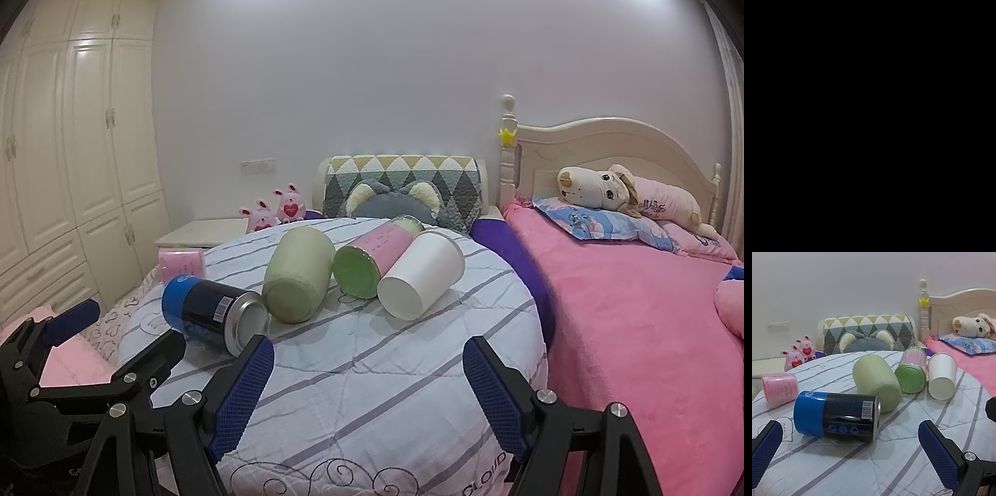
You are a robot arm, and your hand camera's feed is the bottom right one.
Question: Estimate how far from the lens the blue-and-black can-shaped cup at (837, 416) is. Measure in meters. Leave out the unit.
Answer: 0.190

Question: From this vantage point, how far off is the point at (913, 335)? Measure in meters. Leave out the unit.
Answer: 1.153

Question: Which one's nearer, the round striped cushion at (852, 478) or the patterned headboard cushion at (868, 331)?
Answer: round striped cushion

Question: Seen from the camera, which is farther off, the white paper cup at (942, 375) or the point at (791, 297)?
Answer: point at (791, 297)

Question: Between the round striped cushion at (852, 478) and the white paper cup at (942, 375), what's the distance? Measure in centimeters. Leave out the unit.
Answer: 21.8

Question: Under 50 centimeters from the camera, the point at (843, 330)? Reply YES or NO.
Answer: NO.

